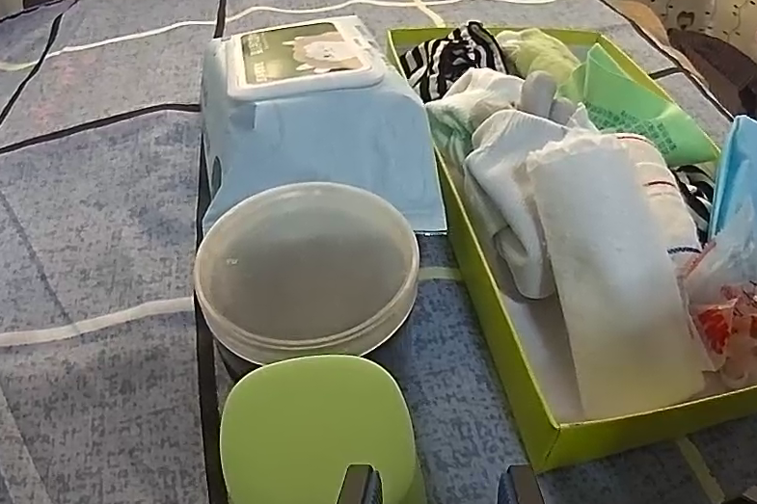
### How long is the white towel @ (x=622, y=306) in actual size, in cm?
9.9 centimetres

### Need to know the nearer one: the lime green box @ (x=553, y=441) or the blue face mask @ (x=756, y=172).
the lime green box

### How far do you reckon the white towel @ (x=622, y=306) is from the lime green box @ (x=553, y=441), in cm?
5.3 centimetres

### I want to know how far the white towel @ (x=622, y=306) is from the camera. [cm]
19.4 centimetres

